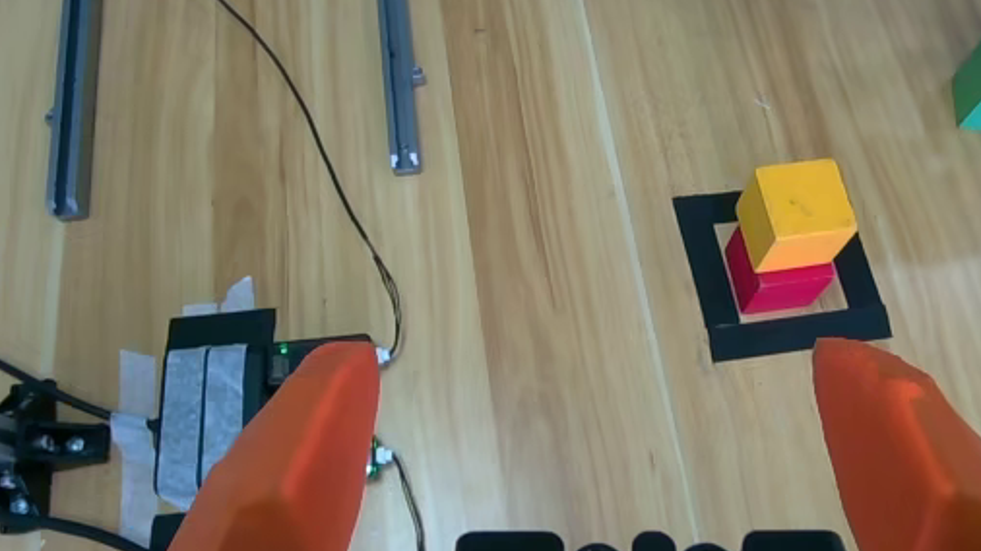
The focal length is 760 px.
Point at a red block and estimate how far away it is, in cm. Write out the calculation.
Pixel: (782, 290)
Opposite edges: (727, 265), (815, 300)
Size in pixels = sqrt((815 - 727)**2 + (300 - 265)**2) = 95 px
Real size ~ 5.0 cm
Depth = focal length * real size / size in pixels = 760 * 5.0 / 95 = 40.0 cm
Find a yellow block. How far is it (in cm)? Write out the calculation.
Pixel: (793, 212)
Opposite edges: (740, 223), (849, 207)
Size in pixels = sqrt((849 - 740)**2 + (223 - 207)**2) = 110 px
Real size ~ 5.2 cm
Depth = focal length * real size / size in pixels = 760 * 5.2 / 110 = 35.9 cm
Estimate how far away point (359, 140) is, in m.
0.449
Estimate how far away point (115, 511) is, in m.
0.370
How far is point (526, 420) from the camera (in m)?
0.393
